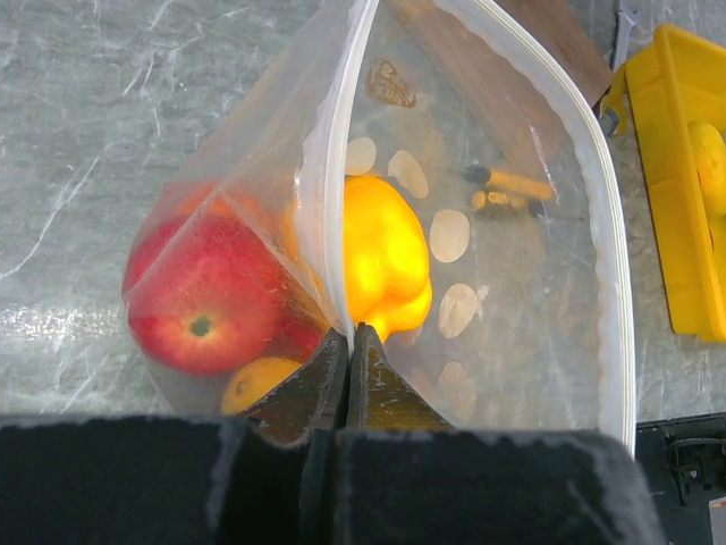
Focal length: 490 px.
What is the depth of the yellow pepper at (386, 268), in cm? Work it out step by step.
Real size ≈ 7.4 cm
Edge pixels: (378, 177), (392, 333)
Apparent size = √((392 - 378)² + (333 - 177)²) = 157 px
Distance = focal length · real size / apparent size = 490 · 7.4 / 157 = 23.1 cm
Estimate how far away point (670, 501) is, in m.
0.49
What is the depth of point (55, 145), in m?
0.30
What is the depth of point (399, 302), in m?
0.23
